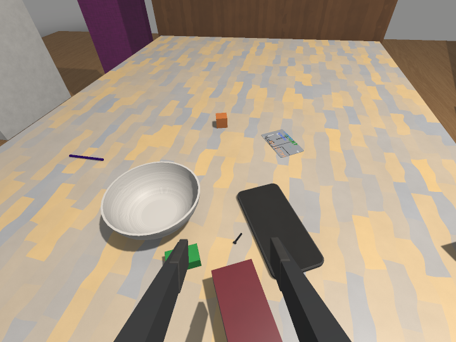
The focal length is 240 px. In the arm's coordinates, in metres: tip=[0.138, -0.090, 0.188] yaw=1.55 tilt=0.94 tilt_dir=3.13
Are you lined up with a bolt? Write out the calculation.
Bolt: at (237, 238)
Where the gripper would land if it went straight down: (232, 311)
Error right in the image ≈ 0.009 m
Error up in the image ≈ 0.103 m
Image right, in the arm's axes = (cos(yaw), sin(yaw)) = (cos(1.55), sin(1.55)) = (0.021, 1.000)
Image up, in the arm's axes = (-sin(yaw), cos(yaw)) = (-1.000, 0.021)
Move = error right × image right + error up × image up = 0.009 × (0.021, 1.000) + 0.103 × (-1.000, 0.021) = (-0.103, 0.011) m
Goal = tip + move = (0.138, -0.090) + (-0.103, 0.011) = (0.035, -0.079) m
Distance to move = √((-0.103)² + 0.011²) = 0.104 m
Lined up (within 0.02 m)? 0.104 ≥ 0.02, so no
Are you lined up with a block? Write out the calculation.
Block: at (244, 304)
Where the gripper would land if it went straight down: (232, 311)
Error right in the image ≈ 0.012 m
Error up in the image ≈ 0.005 m
Image right, in the arm's axes = (cos(yaw), sin(yaw)) = (cos(1.55), sin(1.55)) = (0.021, 1.000)
Image up, in the arm's axes = (-sin(yaw), cos(yaw)) = (-1.000, 0.021)
Move = error right × image right + error up × image up = 0.012 × (0.021, 1.000) + 0.005 × (-1.000, 0.021) = (-0.005, 0.012) m
Goal = tip + move = (0.138, -0.090) + (-0.005, 0.012) = (0.133, -0.078) m
Distance to move = √((-0.005)² + 0.012²) = 0.013 m
Lined up (within 0.02 m)? 0.013 < 0.02, so yes
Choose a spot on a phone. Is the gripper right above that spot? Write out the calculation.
Phone: at (278, 222)
Where the gripper would land if it went straight down: (232, 311)
Error right in the image ≈ 0.069 m
Error up in the image ≈ 0.124 m
Image right, in the arm's axes = (cos(yaw), sin(yaw)) = (cos(1.55), sin(1.55)) = (0.021, 1.000)
Image up, in the arm's axes = (-sin(yaw), cos(yaw)) = (-1.000, 0.021)
Move = error right × image right + error up × image up = 0.069 × (0.021, 1.000) + 0.124 × (-1.000, 0.021) = (-0.123, 0.072) m
Goal = tip + move = (0.138, -0.090) + (-0.123, 0.072) = (0.015, -0.018) m
Distance to move = √((-0.123)² + 0.072²) = 0.143 m
Lined up (within 0.02 m)? 0.143 ≥ 0.02, so no
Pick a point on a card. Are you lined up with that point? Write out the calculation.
Card: at (282, 143)
Where the gripper would land if it went straight down: (232, 311)
Error right in the image ≈ 0.111 m
Error up in the image ≈ 0.325 m
Image right, in the arm's axes = (cos(yaw), sin(yaw)) = (cos(1.55), sin(1.55)) = (0.021, 1.000)
Image up, in the arm's axes = (-sin(yaw), cos(yaw)) = (-1.000, 0.021)
Move = error right × image right + error up × image up = 0.111 × (0.021, 1.000) + 0.325 × (-1.000, 0.021) = (-0.323, 0.118) m
Goal = tip + move = (0.138, -0.090) + (-0.323, 0.118) = (-0.185, 0.028) m
Distance to move = √((-0.323)² + 0.118²) = 0.344 m
Lined up (within 0.02 m)? 0.344 ≥ 0.02, so no
